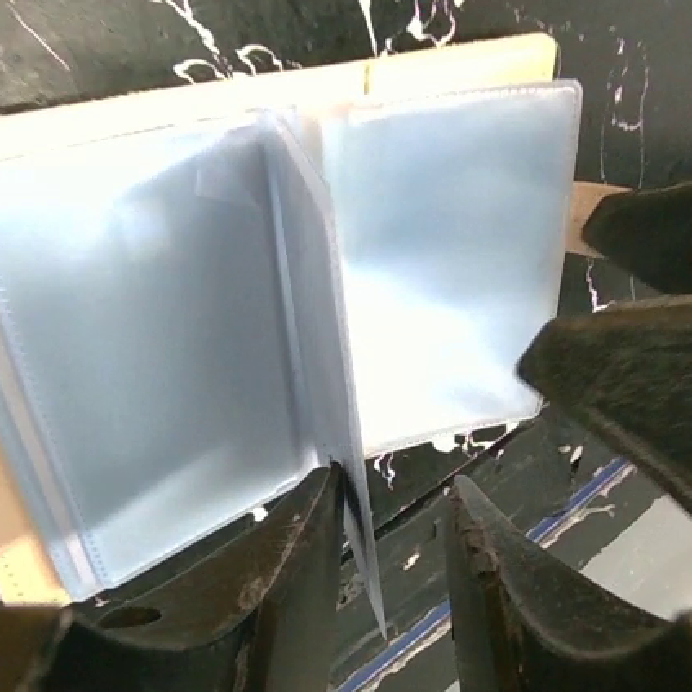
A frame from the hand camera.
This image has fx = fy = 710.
Distance from the fingertips to the card holder at pixel (247, 292): 5.2 centimeters.
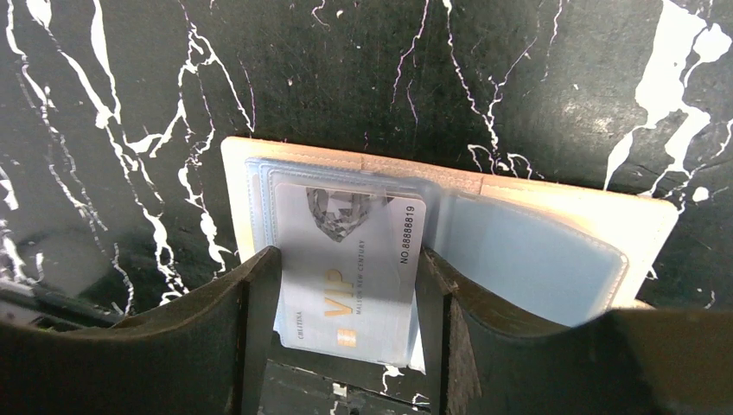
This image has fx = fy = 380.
Distance from the fingertips to the white credit card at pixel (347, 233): 1.4 centimeters.
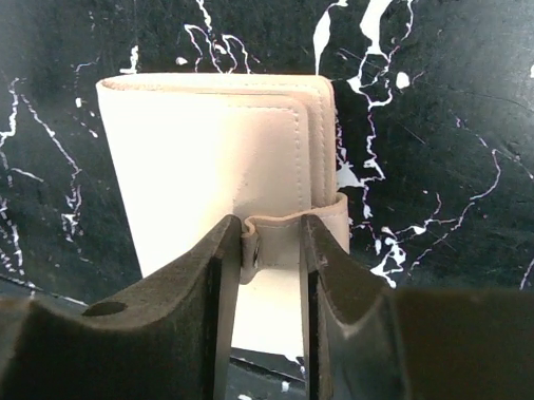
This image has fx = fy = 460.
Distance from the fingertips to the card holder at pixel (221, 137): 3.3 centimeters.
